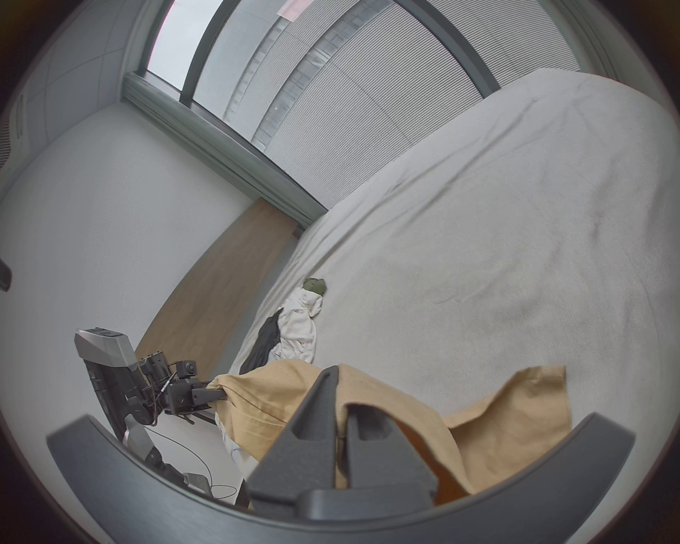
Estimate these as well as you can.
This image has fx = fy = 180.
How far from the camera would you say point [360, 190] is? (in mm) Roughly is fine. 1024 mm
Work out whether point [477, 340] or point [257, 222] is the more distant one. Point [257, 222]
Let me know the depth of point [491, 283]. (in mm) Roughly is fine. 196 mm
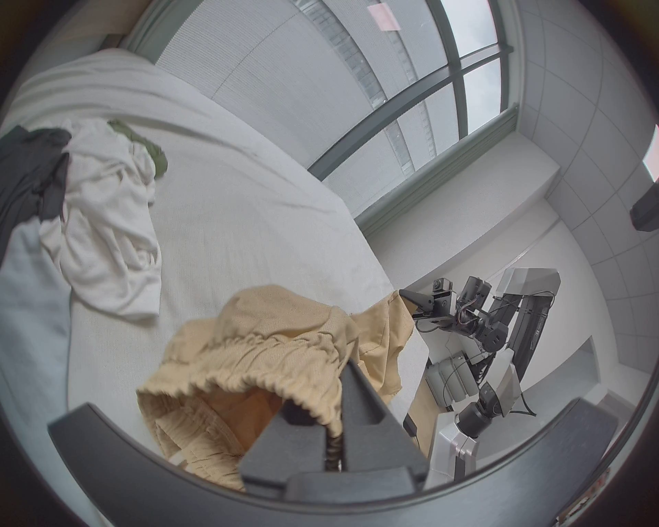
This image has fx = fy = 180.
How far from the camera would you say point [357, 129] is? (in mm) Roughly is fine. 1207 mm
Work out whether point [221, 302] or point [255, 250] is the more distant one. Point [255, 250]
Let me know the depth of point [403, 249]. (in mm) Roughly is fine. 2018 mm
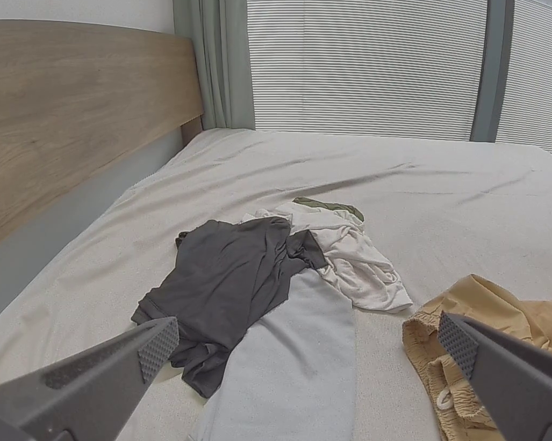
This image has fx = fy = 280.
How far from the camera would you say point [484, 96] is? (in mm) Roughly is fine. 1247 mm
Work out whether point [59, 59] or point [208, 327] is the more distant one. Point [59, 59]
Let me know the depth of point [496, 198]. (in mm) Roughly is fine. 700 mm
